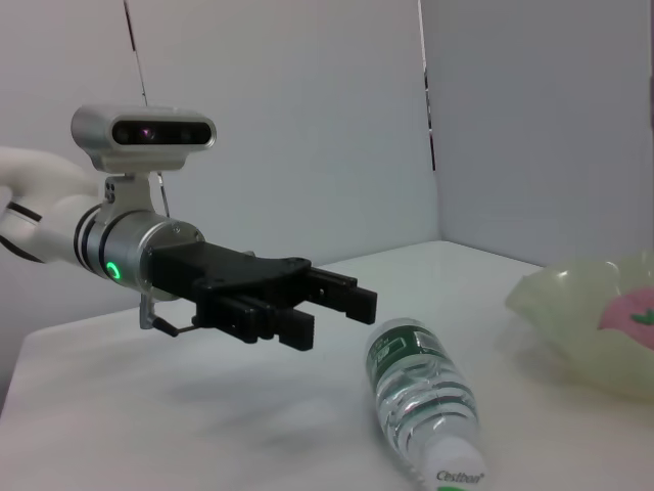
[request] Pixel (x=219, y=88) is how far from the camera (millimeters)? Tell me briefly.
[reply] The picture puts pixel (x=219, y=88) at a depth of 806 millimetres.
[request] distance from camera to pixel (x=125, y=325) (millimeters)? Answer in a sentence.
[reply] From where the picture was taken, pixel (x=125, y=325) is about 735 millimetres away.
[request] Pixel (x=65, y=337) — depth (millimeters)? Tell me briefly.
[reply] Measured from the camera, pixel (x=65, y=337) is 723 millimetres away.
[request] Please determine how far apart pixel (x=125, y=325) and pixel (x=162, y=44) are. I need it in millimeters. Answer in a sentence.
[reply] The segment joining pixel (x=125, y=325) and pixel (x=162, y=44) has a length of 348 millimetres.
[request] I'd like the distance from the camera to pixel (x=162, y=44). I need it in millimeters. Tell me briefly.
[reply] The range from the camera to pixel (x=162, y=44) is 773 millimetres.
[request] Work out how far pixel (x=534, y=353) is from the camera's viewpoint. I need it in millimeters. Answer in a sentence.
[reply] In this image, the depth of pixel (x=534, y=353) is roughly 517 millimetres.
